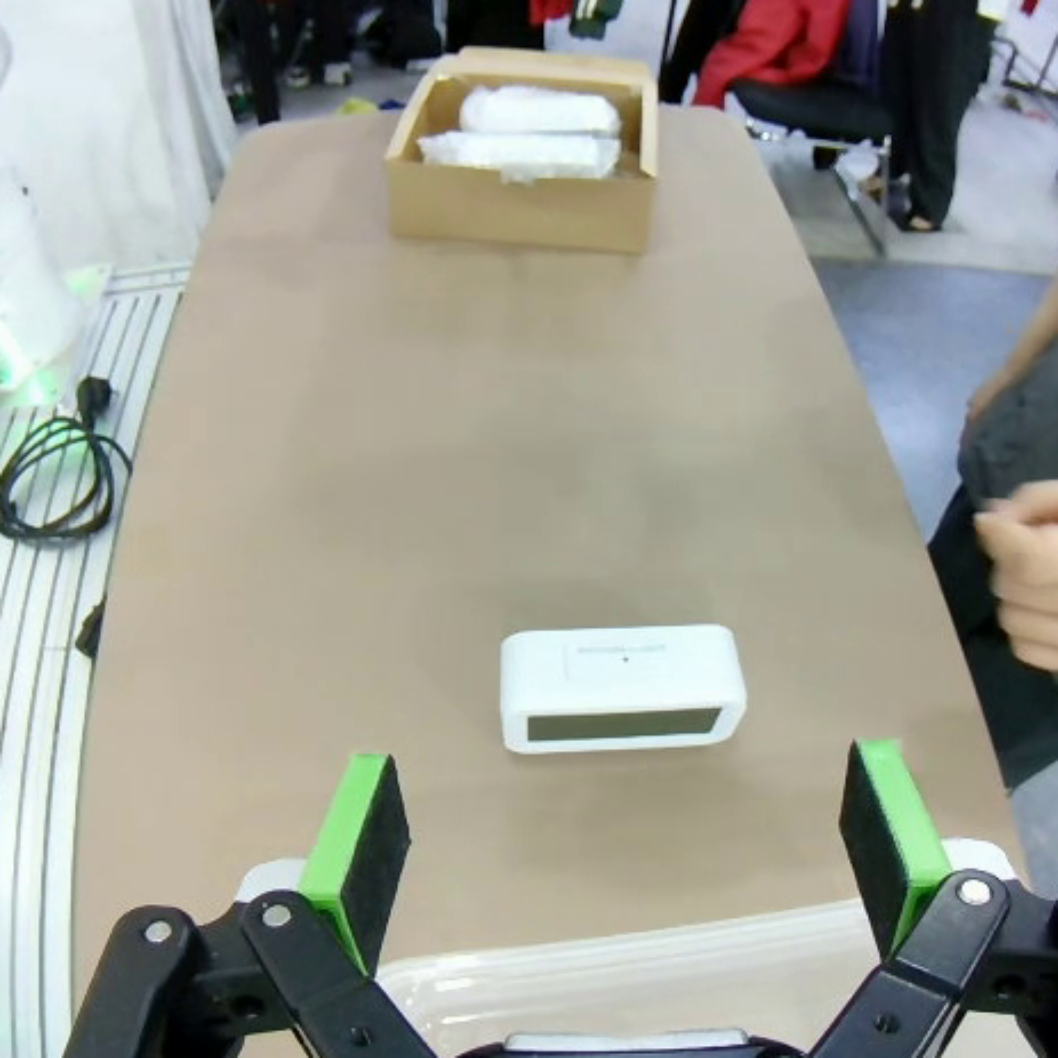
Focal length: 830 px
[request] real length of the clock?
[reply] 13.1 cm
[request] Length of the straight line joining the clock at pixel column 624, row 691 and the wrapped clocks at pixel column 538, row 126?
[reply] 57.1 cm
